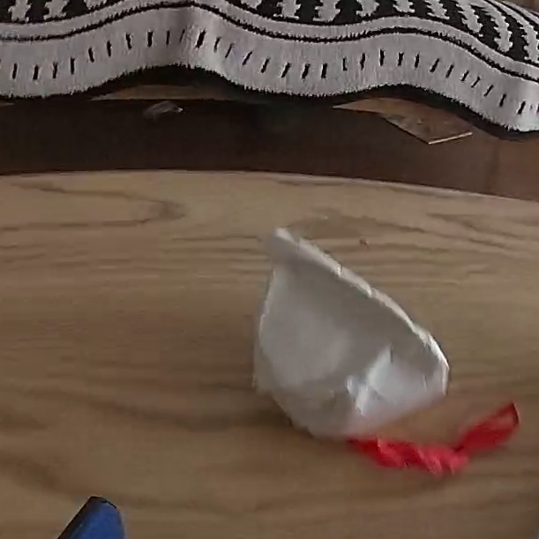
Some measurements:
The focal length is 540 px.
<question>State which way the red wrapper scrap @ (434,452) must move sideways for it to be horizontally centred in the photo.</question>
<answer>Left</answer>
<question>In this photo, with respect to the red wrapper scrap @ (434,452), does the crushed white cup @ (341,351) appear left or right?</question>
<answer>Left</answer>
<question>Regarding the picture, is the crushed white cup @ (341,351) down or up from the red wrapper scrap @ (434,452)?</question>
<answer>Up</answer>
<question>Is a gripper opening of 14 centimeters wide enough to fit around the crushed white cup @ (341,351)? Return a boolean.</question>
<answer>True</answer>
